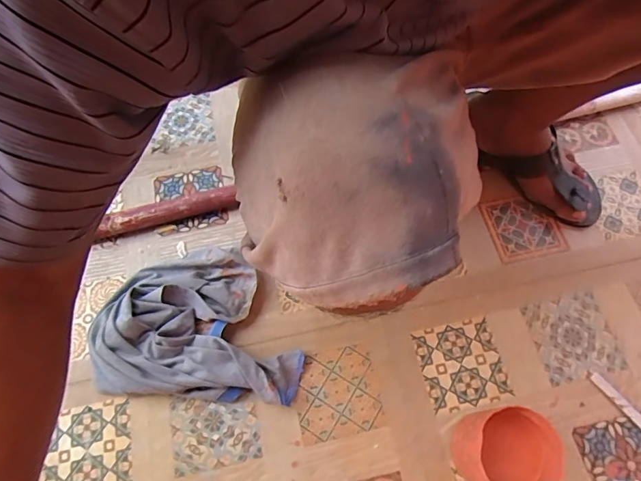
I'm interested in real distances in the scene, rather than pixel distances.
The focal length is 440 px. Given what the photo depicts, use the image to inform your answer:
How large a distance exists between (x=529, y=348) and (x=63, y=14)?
62.2cm

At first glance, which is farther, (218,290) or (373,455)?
(218,290)

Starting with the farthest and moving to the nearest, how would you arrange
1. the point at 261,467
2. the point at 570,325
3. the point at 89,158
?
1. the point at 570,325
2. the point at 261,467
3. the point at 89,158

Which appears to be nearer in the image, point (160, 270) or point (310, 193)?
point (310, 193)

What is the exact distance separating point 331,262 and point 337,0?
0.143 m

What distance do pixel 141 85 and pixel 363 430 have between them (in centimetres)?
48.7

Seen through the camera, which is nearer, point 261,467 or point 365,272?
point 365,272

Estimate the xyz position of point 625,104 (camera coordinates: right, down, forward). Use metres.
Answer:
(0.527, -0.234, 0.763)

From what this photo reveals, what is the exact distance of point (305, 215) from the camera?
21.8 cm

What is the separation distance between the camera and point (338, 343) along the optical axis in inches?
24.03

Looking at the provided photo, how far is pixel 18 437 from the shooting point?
331 millimetres

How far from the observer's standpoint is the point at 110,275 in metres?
0.645

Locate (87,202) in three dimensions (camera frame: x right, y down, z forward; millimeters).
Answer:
(-152, -25, 287)

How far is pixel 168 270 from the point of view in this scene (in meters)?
0.640

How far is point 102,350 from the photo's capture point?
55.8cm

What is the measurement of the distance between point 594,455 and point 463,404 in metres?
0.165

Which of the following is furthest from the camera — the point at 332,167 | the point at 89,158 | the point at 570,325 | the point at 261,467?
the point at 570,325

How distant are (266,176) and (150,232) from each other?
49.1 centimetres

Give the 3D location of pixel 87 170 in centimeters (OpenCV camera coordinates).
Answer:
(-14.2, -4.3, 26.9)

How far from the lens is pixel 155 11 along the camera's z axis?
20.7 cm

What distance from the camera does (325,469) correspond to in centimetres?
54.8

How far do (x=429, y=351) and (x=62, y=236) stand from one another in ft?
1.556

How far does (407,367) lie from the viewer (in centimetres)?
59.7
